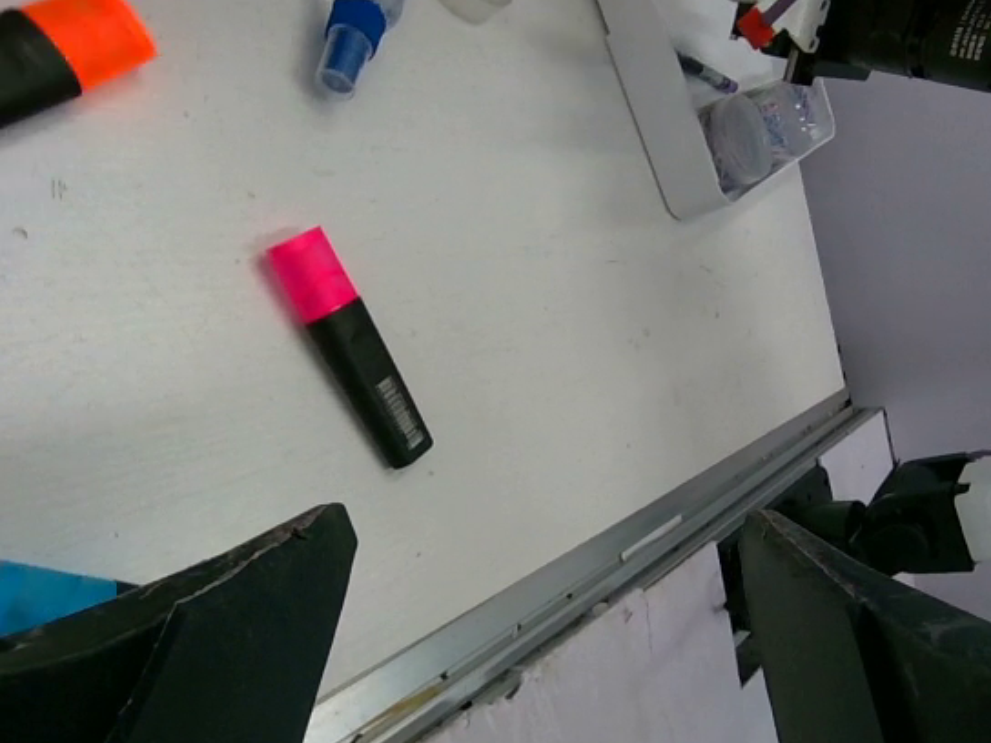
If this image had been mistakenly mirrored left-to-right, on which side of the pink highlighter at (321,294) would the orange highlighter at (62,44) appear, right or left? Answer: right
With x counting up from the image's left edge, would assigning the pink highlighter at (321,294)'s x to the orange highlighter at (62,44) by mistake give an x that is too large or too small? Answer: too large
